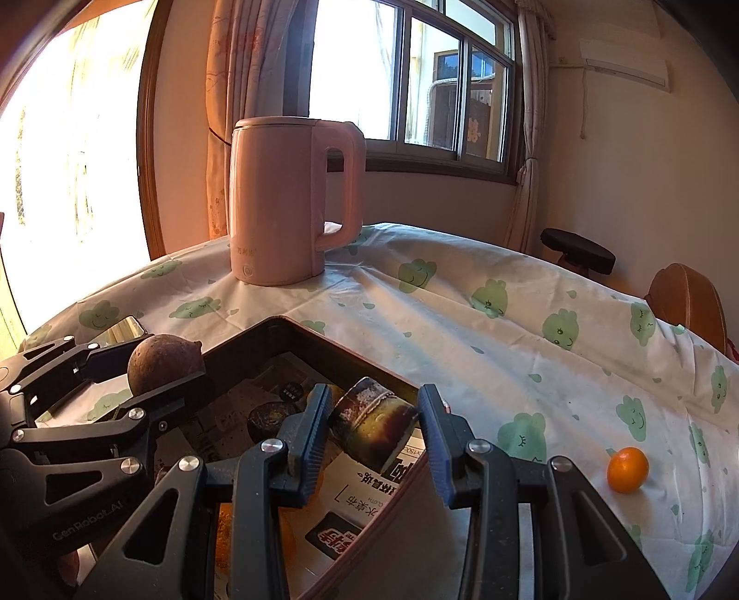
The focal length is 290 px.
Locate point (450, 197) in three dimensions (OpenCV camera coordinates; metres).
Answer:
(0.458, -0.708, 1.520)

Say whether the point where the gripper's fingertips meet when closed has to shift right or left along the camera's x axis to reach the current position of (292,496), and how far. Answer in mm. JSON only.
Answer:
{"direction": "left", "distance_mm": 23}

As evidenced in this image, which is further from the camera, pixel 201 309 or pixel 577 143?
pixel 577 143

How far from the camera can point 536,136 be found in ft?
5.039

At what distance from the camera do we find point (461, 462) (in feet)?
0.239

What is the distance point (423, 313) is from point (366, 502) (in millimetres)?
200

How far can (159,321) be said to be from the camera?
0.263 m

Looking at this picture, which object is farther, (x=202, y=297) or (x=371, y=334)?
(x=202, y=297)

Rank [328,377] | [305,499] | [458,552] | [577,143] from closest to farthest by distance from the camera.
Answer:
[305,499], [458,552], [328,377], [577,143]

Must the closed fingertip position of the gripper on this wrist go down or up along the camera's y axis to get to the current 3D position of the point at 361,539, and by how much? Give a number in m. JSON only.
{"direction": "down", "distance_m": 0.049}

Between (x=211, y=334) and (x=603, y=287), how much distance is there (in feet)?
1.509

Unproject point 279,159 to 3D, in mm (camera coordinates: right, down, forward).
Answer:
(-106, -180, 273)

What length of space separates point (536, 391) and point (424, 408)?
16.2cm

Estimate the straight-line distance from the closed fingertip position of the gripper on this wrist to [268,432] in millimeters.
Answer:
71

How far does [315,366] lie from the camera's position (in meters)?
0.214

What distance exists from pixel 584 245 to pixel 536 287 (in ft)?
5.952

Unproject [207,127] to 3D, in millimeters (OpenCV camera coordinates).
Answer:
(-543, -625, 654)

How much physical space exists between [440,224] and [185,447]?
1648mm

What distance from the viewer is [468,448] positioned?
75 millimetres

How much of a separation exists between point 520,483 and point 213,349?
0.185m

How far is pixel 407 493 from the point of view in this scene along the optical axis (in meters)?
0.117

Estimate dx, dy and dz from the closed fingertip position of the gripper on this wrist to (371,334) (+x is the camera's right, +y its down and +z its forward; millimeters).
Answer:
(-2, -21, 140)

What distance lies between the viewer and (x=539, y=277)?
29.7cm

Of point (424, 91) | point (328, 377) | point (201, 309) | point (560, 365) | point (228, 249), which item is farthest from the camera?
point (424, 91)

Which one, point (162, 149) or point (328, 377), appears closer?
point (328, 377)

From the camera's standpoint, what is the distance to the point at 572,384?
0.216 meters

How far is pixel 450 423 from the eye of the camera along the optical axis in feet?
0.297
